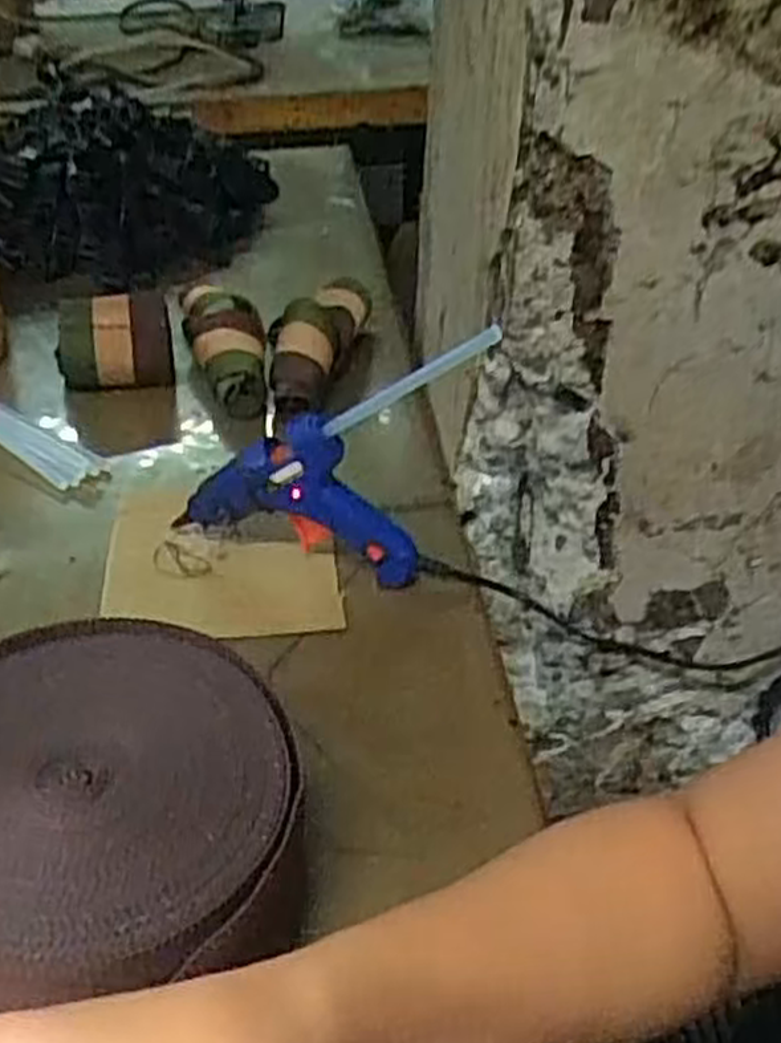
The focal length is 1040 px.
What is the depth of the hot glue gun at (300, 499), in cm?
57.6
